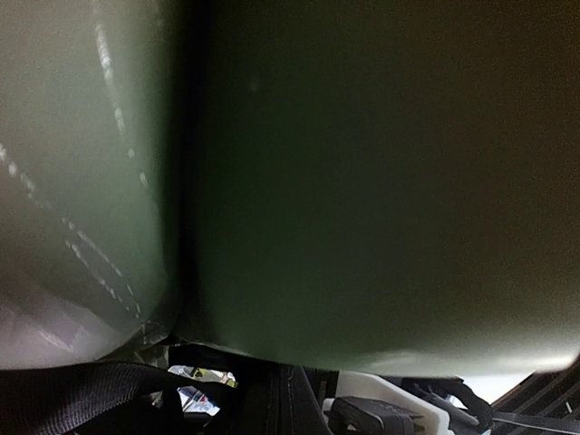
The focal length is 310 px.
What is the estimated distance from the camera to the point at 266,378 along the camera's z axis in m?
0.08

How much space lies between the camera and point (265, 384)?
0.241ft

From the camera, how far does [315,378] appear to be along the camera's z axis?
0.14 m

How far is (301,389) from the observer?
0.07 meters

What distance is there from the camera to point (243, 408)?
0.208 feet

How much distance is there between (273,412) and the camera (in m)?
0.06

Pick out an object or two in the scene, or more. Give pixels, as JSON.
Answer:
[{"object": "paper", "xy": [362, 181]}]
